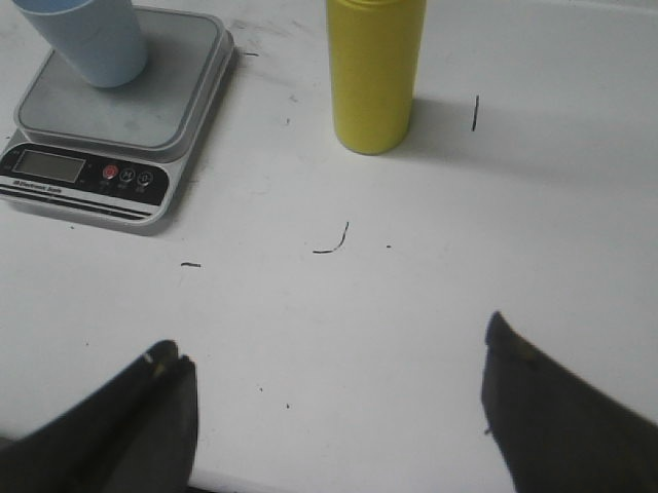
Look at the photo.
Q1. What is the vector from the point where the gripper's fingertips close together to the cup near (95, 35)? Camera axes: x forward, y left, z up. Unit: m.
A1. (0.236, 0.162, 0.169)

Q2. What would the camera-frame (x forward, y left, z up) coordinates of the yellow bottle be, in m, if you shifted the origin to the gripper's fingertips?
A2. (0.183, -0.025, 0.150)

